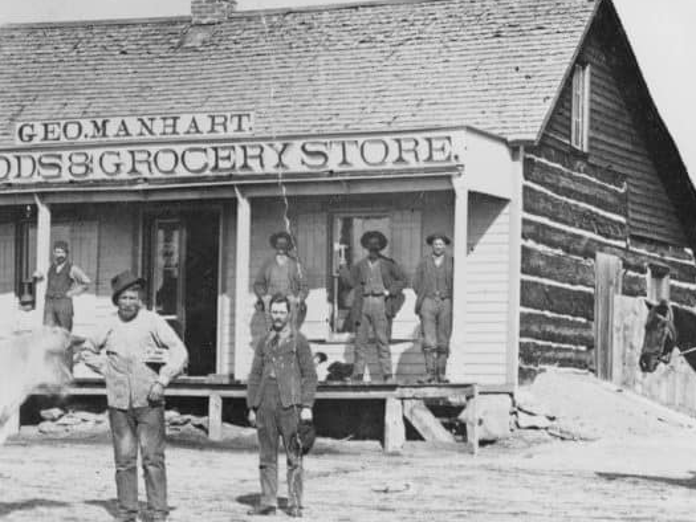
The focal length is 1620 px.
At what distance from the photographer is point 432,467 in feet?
51.9

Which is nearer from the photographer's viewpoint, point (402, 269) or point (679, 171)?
point (402, 269)

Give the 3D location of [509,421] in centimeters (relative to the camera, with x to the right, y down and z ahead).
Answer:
(182, 181, 1825)

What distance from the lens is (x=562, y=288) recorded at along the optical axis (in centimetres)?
2022

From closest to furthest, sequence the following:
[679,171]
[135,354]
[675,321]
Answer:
[135,354]
[675,321]
[679,171]

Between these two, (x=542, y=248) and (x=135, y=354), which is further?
(x=542, y=248)

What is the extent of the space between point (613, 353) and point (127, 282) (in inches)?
420

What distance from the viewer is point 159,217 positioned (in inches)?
751

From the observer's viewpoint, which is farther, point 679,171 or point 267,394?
point 679,171

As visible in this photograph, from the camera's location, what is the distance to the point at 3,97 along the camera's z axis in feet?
58.2

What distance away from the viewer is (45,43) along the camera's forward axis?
1719 cm

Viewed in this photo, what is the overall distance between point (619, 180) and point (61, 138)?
7.86 metres

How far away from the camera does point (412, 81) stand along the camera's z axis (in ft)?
61.1

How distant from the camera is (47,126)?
57.8ft

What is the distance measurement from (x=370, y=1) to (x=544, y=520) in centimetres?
714

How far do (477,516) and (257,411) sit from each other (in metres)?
1.97

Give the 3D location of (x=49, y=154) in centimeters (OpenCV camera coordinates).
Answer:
(-321, -115, 1733)

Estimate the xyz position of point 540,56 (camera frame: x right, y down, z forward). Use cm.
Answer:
(226, -241, 1903)

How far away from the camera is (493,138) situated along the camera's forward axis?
1829 centimetres

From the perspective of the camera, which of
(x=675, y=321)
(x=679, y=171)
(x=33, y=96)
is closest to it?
(x=675, y=321)

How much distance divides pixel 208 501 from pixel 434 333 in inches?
201

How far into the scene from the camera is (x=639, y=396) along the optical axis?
20470 millimetres

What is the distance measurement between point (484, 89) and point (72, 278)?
17.2 ft
